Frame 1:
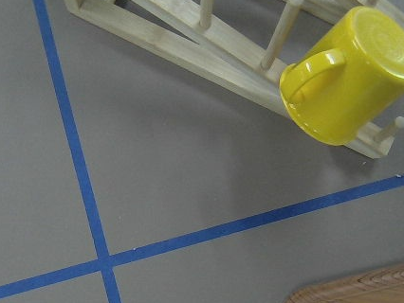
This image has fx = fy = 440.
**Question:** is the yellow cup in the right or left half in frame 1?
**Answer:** Right

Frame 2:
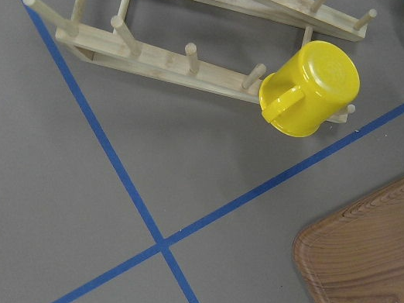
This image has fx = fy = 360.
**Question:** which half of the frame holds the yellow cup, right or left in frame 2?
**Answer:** Right

